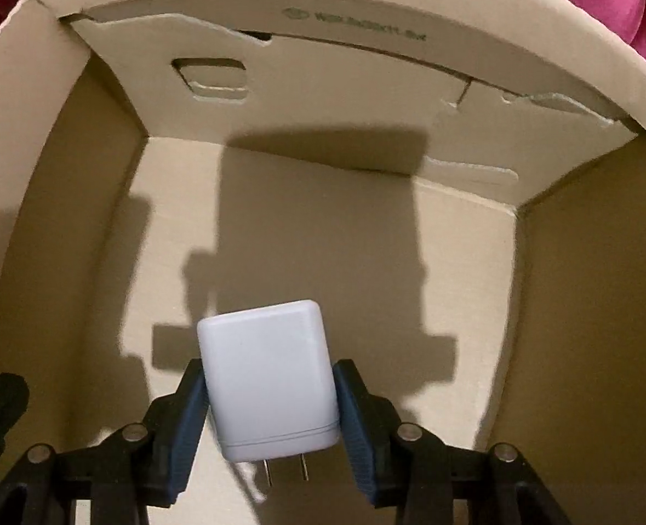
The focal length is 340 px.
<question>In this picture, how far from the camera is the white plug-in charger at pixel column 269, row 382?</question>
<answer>Roughly 4.0in.</answer>
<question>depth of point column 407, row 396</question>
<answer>Roughly 5.5in.</answer>
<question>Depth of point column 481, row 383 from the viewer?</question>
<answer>Roughly 5.6in.</answer>
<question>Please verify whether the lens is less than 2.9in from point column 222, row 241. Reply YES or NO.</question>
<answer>NO.</answer>
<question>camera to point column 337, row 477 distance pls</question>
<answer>Roughly 5.2in.</answer>
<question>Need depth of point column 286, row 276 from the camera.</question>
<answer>Roughly 5.8in.</answer>
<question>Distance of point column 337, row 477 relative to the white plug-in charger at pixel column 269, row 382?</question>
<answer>Roughly 2.8in.</answer>
